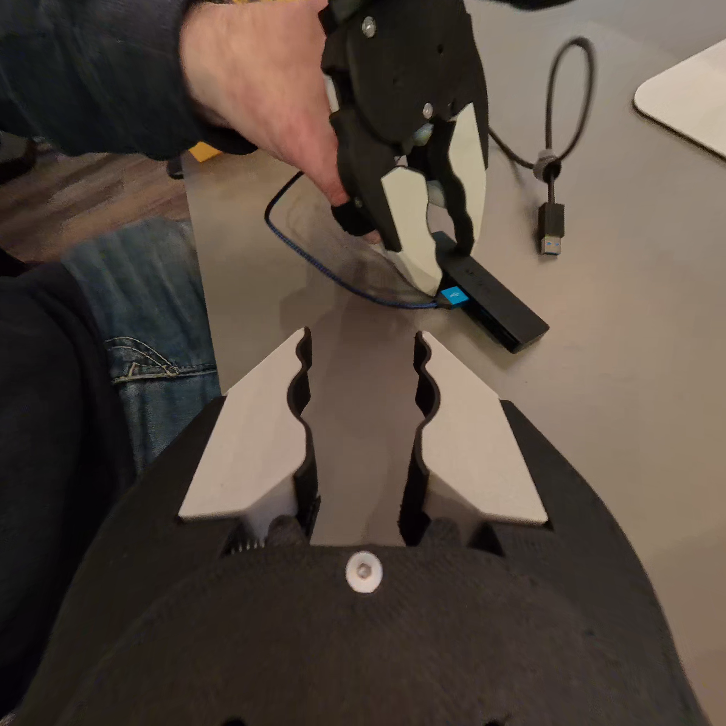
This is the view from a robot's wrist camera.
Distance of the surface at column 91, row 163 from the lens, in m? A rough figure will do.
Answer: It's roughly 1.97 meters from the lens.
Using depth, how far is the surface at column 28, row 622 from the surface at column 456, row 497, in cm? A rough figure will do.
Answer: Around 26 centimeters, point to point.
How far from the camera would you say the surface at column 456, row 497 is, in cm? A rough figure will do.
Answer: Its depth is about 7 centimeters.
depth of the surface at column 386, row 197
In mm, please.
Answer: 160 millimeters from the camera.
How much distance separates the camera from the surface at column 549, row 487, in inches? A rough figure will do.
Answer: 3 inches.
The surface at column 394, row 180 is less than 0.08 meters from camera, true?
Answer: No.
